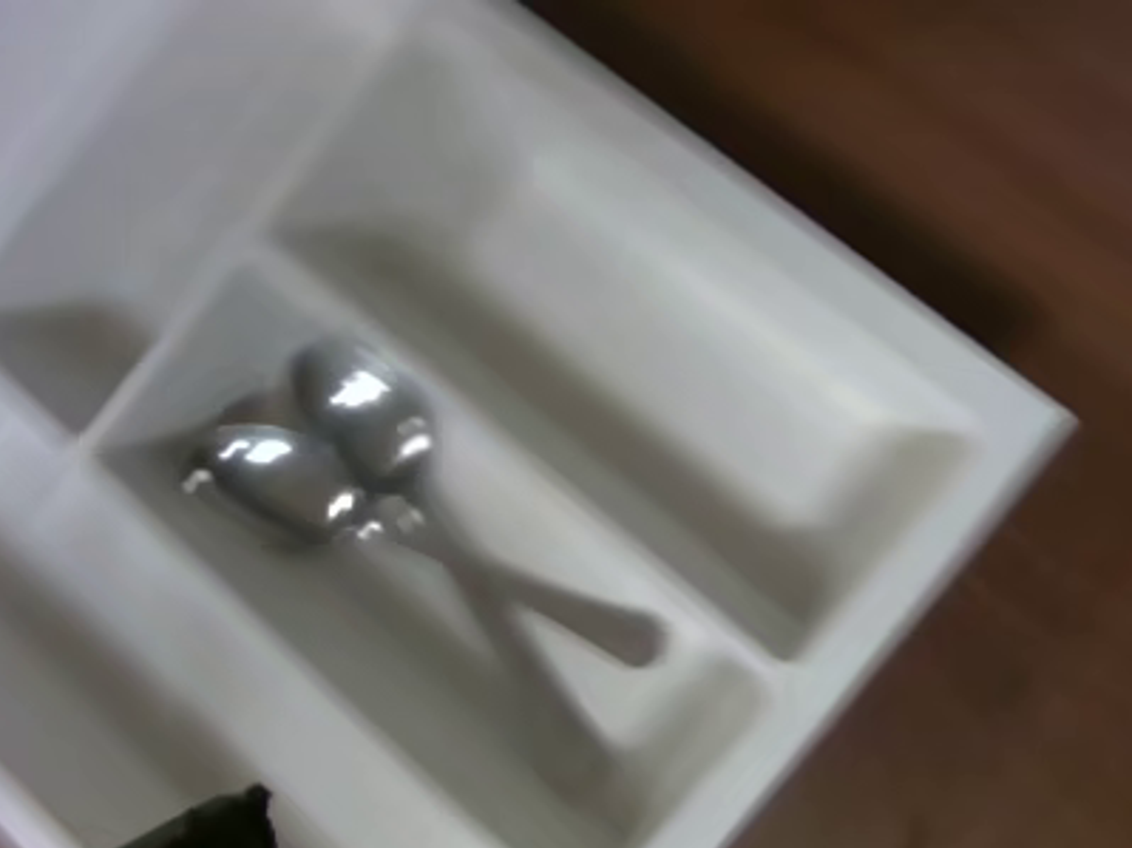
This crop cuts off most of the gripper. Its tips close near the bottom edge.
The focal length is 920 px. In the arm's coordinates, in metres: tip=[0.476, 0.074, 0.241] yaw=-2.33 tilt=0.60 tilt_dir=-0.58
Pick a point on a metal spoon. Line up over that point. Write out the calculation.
Metal spoon: pixel (358, 401)
Where the gripper would land: (784, 718)
Error right in the image ≈ -0.163 m
Error up in the image ≈ 0.115 m
Image right, in the arm's axes = (cos(yaw), sin(yaw)) = (cos(-2.33), sin(-2.33)) = (-0.688, -0.725)
Image up, in the arm's axes = (-sin(yaw), cos(yaw)) = (0.725, -0.688)
Move = error right × image right + error up × image up = -0.163 × (-0.688, -0.725) + 0.115 × (0.725, -0.688) = (0.196, 0.039) m
Goal = tip + move = (0.476, 0.074) + (0.196, 0.039) = (0.672, 0.113) m
Length of the move = √(0.196² + 0.039²) = 0.200 m
Lined up to begin with (within 0.02 m)? 0.200 ≥ 0.02, so no
